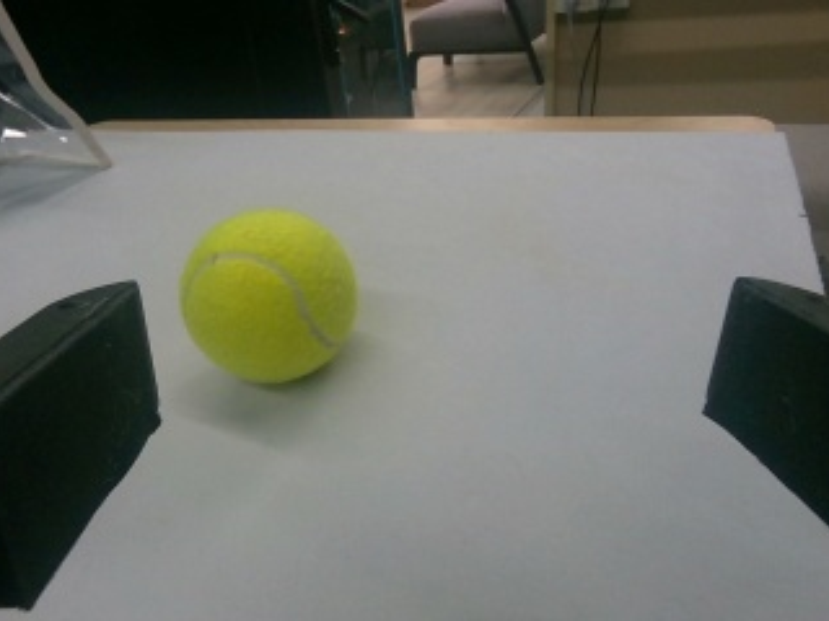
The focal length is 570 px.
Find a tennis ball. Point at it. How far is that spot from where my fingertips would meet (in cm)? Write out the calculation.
Where the fingertips would meet: at (434, 342), depth ≈ 11.2 cm
Tennis ball: at (268, 278), depth ≈ 18.9 cm
Ahead = object depth - fingertip depth = 18.9 - 11.2 = 7.7 cm
Right of the fingertips ≈ -5.0 cm
Down from the fingertips ≈ -1.7 cm
Straight-line distance = √(ahead² + right² + down²) = √(7.7² + (-5.0)² + (-1.7)²) = 9.3 cm
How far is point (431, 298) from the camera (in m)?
0.26
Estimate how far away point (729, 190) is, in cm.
30.6
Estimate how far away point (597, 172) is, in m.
0.35
